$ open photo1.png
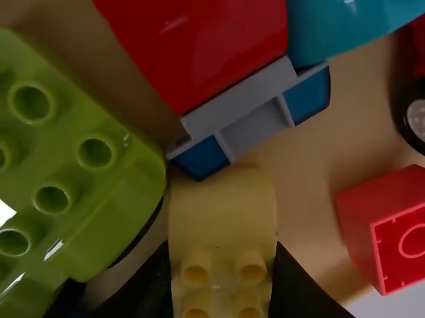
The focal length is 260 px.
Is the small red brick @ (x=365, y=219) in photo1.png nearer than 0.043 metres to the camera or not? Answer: no
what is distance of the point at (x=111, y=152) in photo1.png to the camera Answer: 0.060 metres
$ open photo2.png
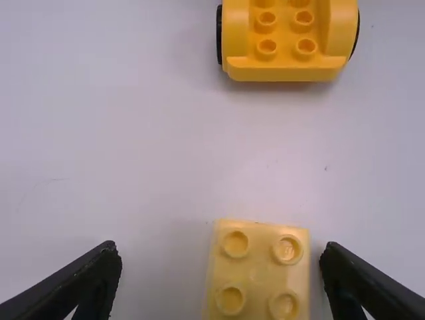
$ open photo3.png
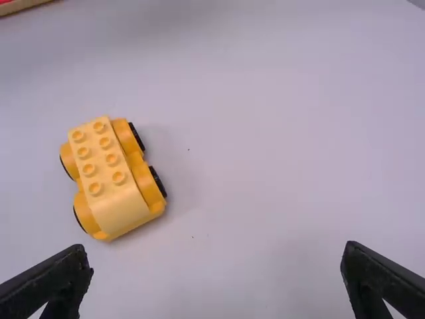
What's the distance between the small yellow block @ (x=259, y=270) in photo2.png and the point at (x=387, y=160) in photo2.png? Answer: 0.077 metres
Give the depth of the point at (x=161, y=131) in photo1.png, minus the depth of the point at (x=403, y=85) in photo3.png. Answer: -0.167 metres
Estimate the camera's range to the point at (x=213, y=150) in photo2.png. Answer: 0.120 metres
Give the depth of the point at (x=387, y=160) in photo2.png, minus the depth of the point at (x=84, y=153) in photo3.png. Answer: -0.070 metres
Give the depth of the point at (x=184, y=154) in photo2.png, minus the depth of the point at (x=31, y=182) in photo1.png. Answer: 0.061 metres
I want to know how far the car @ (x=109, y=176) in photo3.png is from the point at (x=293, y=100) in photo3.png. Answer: 0.175 metres
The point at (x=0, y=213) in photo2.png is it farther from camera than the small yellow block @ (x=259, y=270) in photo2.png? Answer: yes
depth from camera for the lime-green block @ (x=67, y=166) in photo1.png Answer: 0.059 metres
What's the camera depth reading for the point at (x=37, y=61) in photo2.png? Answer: 0.145 metres
